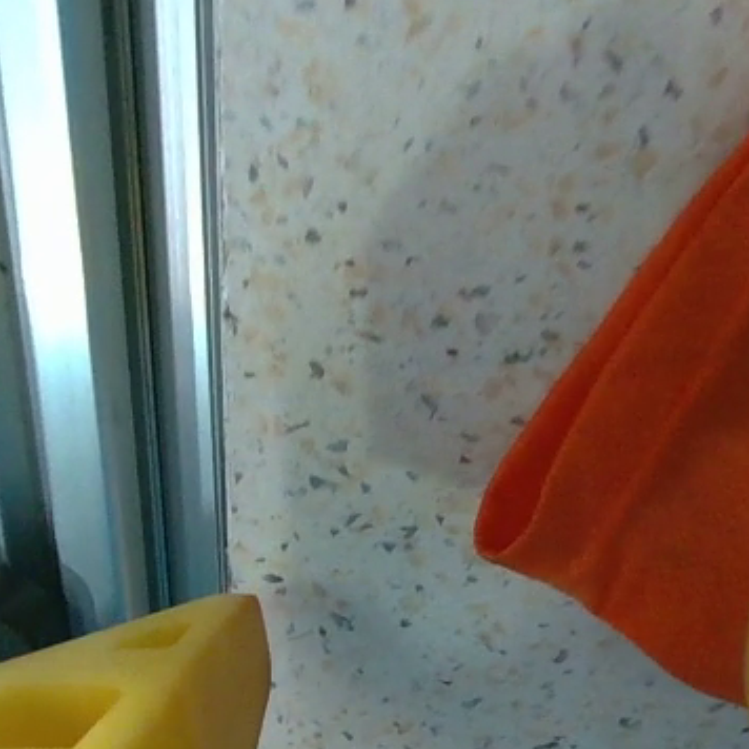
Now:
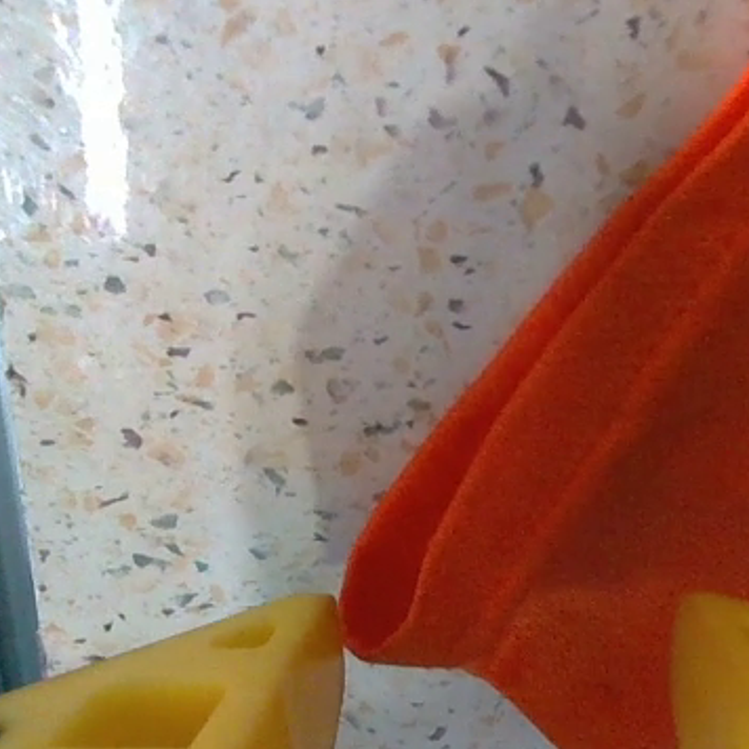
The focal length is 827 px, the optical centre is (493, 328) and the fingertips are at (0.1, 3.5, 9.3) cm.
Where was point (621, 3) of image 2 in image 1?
out of view
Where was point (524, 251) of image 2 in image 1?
[635, 199]
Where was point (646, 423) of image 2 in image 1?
[730, 367]
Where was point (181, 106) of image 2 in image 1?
[373, 90]
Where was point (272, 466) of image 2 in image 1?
[428, 393]
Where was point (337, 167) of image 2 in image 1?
[488, 134]
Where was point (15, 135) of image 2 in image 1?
[248, 119]
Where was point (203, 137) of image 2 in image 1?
[387, 114]
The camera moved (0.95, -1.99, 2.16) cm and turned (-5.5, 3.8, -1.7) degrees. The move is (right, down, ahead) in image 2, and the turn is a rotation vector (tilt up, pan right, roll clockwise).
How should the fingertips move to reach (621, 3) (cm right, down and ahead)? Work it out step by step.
Match in image 1: out of view, so can't triangulate
Depth ≈ 8.1 cm
Right of the camera = (x - centre x) * depth / focal length = (621 - 493) * 8.1 / 827 = 1.3 cm
Down from the camera = (y - centre y) * depth / focal length = (3 - 328) * 8.1 / 827 = -3.2 cm
Offset = (right, down, depth) - fingertips = (1.3, -3.2, 8.1) - (0.1, 3.5, 9.3) = (1.2, -6.7, -1.2) cm
Between the fingers? no
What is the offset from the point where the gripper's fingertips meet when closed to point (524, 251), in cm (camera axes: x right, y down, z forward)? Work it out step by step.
Match in image 1: (635, 199)
Lens distortion: small
Without the rotation = (635, 199) rotated by (5.5, -3.8, 1.7) degrees = (586, 121)
Shift in y = 121 - 251 = -130 px
Pixels from centre = 121 - 328 = -207 px
Depth = (focal length * move down - pixels from centre * move ahead) / shift = (827 * (-1.99) - (-207) * 2.16) / (-130) = (-1645.73 - (-447.12)) / (-130) = -1198.61 / (-130) = 9.2 cm
Right of the camera = (x - centre x) * depth / focal length = (524 - 493) * 9.2 / 827 = 0.3 cm
Down from the camera = (y - centre y) * depth / focal length = (251 - 328) * 9.2 / 827 = -0.9 cm
Offset = (right, down, depth) - fingertips = (0.3, -0.9, 9.2) - (0.1, 3.5, 9.3) = (0.2, -4.4, -0.1) cm
Between the fingers? no
